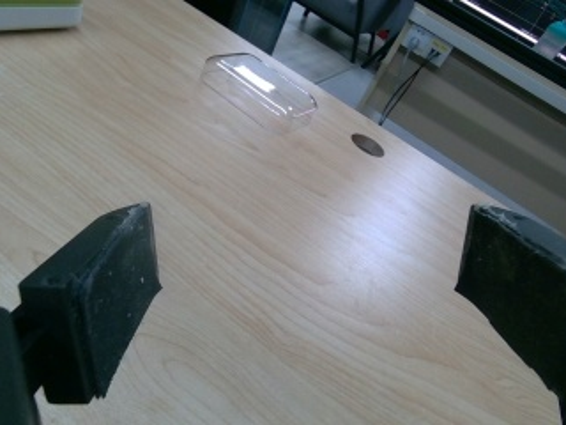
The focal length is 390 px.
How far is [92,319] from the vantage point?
6.5cm

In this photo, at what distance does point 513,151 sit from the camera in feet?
4.480

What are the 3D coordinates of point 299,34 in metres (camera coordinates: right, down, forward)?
(0.119, -1.241, 2.673)

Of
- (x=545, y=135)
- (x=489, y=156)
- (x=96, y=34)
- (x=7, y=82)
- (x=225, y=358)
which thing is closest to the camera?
(x=225, y=358)

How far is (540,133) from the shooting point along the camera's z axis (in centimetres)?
130.3

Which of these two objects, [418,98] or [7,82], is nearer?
[7,82]

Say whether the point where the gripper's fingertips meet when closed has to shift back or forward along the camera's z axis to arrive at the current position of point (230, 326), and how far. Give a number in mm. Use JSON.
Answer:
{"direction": "forward", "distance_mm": 114}

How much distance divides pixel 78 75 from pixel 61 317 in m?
0.367

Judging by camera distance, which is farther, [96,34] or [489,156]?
[489,156]

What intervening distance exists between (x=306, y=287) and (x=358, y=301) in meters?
0.041

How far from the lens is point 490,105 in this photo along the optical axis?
4.377 feet

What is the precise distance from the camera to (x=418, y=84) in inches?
55.61

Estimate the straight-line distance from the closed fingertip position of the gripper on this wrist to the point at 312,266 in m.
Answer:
0.182

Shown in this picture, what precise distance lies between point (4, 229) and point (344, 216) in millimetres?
253

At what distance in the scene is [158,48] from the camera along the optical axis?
1.532 ft

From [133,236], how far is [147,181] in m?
0.221

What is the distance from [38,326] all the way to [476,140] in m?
1.568

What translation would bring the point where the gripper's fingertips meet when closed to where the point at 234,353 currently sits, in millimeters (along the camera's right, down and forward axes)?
(-37, 72, 103)

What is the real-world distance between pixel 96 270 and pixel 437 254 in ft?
1.155

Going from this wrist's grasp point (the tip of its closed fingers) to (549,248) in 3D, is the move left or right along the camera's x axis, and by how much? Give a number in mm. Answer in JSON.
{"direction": "right", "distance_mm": 40}

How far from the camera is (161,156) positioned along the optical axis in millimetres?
318

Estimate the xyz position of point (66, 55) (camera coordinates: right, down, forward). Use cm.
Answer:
(-21.2, -15.3, 37.7)

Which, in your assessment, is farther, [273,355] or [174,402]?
[273,355]

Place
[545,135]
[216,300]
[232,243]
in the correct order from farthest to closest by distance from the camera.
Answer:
[545,135] > [232,243] > [216,300]

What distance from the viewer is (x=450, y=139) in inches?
56.92

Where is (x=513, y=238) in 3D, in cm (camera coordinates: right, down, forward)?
(4.7, 0.5, 7.7)

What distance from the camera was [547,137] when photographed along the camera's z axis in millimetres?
1299
